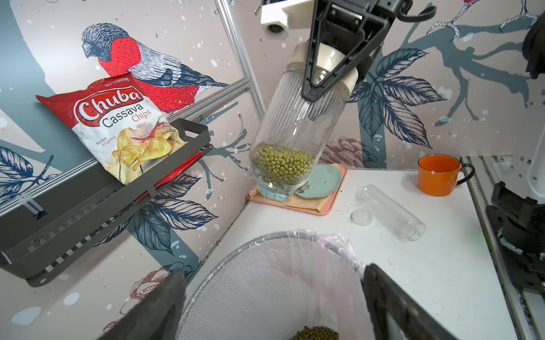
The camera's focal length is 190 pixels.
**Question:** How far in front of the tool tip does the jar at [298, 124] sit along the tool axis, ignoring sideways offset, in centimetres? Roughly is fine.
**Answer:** 13 cm from the fingertips.

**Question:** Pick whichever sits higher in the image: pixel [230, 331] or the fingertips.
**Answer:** The fingertips are higher in the image.

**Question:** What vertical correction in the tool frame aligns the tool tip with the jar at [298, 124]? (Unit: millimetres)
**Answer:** It's 36 mm up.

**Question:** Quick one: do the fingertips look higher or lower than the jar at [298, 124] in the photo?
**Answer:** The fingertips are lower in the photo.

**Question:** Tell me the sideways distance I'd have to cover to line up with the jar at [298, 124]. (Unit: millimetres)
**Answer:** 27 mm right.

